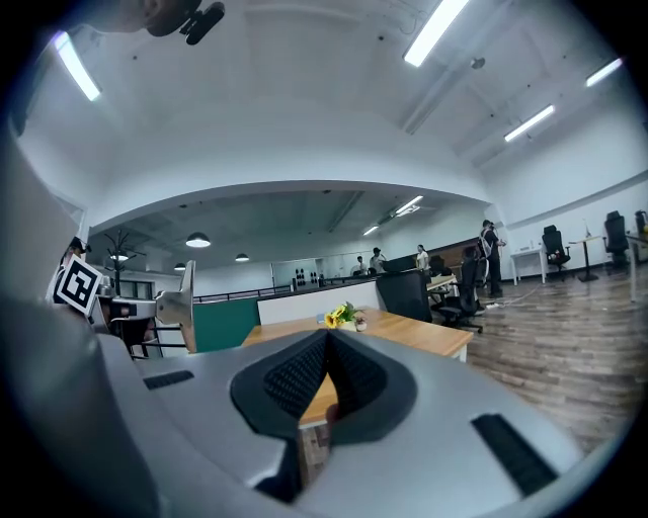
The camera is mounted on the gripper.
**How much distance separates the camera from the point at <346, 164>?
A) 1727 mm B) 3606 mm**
A

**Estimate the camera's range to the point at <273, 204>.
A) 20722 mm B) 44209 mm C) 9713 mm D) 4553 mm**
D

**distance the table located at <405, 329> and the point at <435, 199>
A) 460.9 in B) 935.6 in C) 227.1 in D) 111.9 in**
C

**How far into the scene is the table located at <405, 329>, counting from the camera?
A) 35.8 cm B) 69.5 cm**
B

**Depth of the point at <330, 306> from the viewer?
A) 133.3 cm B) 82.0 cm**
A

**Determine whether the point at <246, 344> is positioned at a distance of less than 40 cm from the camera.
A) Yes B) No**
B

